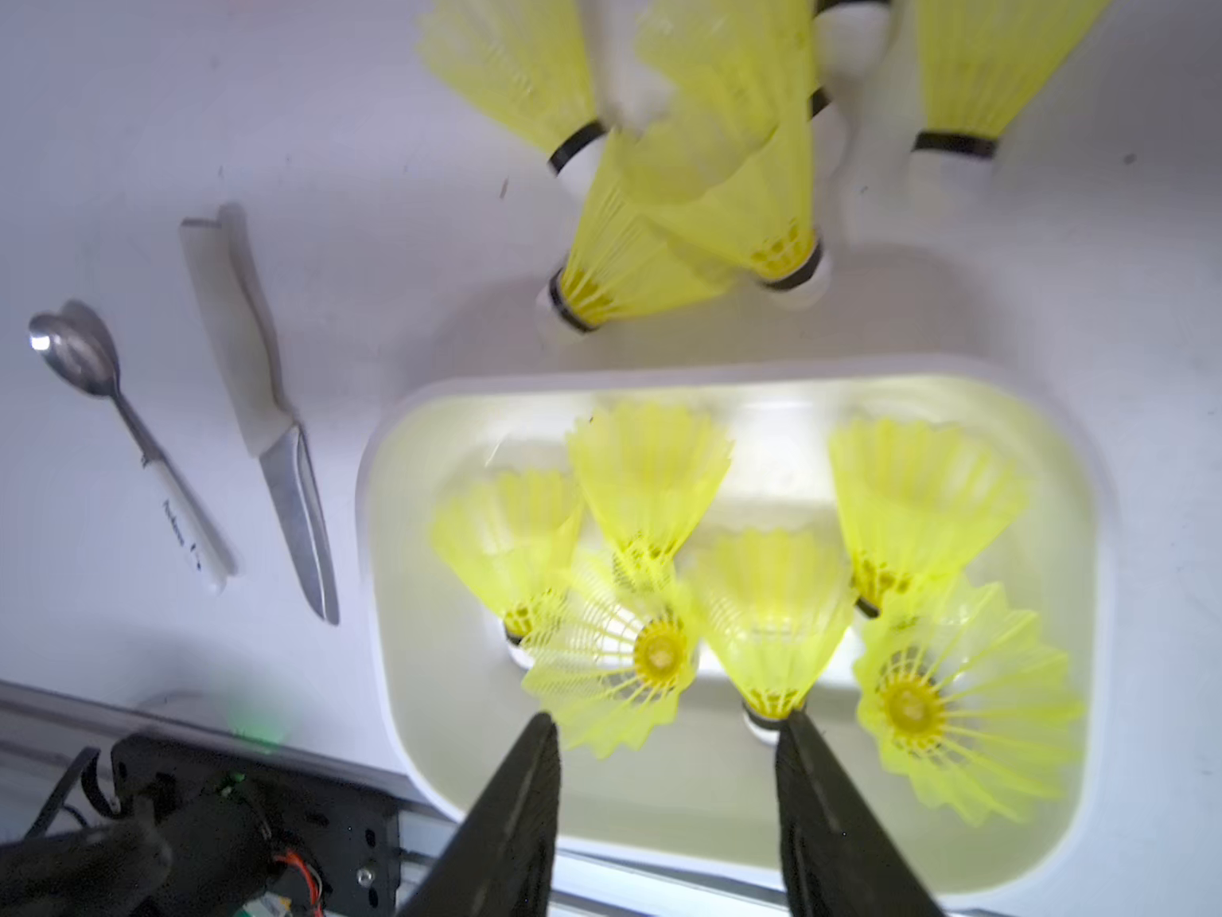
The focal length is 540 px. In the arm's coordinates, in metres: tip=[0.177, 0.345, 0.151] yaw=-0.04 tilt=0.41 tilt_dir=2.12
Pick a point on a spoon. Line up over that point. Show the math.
Spoon: pixel (74, 348)
Going straight down, the gripper lands at: (736, 525)
Error right in the image ≈ -0.358 m
Error up in the image ≈ 0.069 m
Image right, in the arm's axes = (cos(yaw), sin(yaw)) = (cos(-0.04), sin(-0.04)) = (0.999, -0.040)
Image up, in the arm's axes = (-sin(yaw), cos(yaw)) = (0.040, 0.999)
Move = error right × image right + error up × image up = -0.358 × (0.999, -0.040) + 0.069 × (0.040, 0.999) = (-0.355, 0.083) m
Target = tip + move = (0.177, 0.345) + (-0.355, 0.083) = (-0.178, 0.428) m
Distance to move = √((-0.355)² + 0.083²) = 0.365 m
Lined up already (within 0.02 m)? 0.365 ≥ 0.02, so no
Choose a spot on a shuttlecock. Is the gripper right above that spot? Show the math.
Shuttlecock: pixel (970, 706)
Going straight down, the gripper lands at: (736, 525)
Error right in the image ≈ 0.083 m
Error up in the image ≈ -0.044 m
Image right, in the arm's axes = (cos(yaw), sin(yaw)) = (cos(-0.04), sin(-0.04)) = (0.999, -0.040)
Image up, in the arm's axes = (-sin(yaw), cos(yaw)) = (0.040, 0.999)
Move = error right × image right + error up × image up = 0.083 × (0.999, -0.040) + (-0.044) × (0.040, 0.999) = (0.081, -0.047) m
Target = tip + move = (0.177, 0.345) + (0.081, -0.047) = (0.258, 0.298) m
Distance to move = √(0.081² + (-0.047)²) = 0.094 m
Lined up (within 0.02 m)? 0.094 ≥ 0.02, so no
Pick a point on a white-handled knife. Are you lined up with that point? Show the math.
White-handled knife: pixel (270, 431)
Going straight down, the gripper lands at: (736, 525)
Error right in the image ≈ -0.236 m
Error up in the image ≈ 0.030 m
Image right, in the arm's axes = (cos(yaw), sin(yaw)) = (cos(-0.04), sin(-0.04)) = (0.999, -0.040)
Image up, in the arm's axes = (-sin(yaw), cos(yaw)) = (0.040, 0.999)
Move = error right × image right + error up × image up = -0.236 × (0.999, -0.040) + 0.030 × (0.040, 0.999) = (-0.235, 0.039) m
Target = tip + move = (0.177, 0.345) + (-0.235, 0.039) = (-0.058, 0.384) m
Distance to move = √((-0.235)² + 0.039²) = 0.238 m
Lined up (within 0.02 m)? 0.238 ≥ 0.02, so no
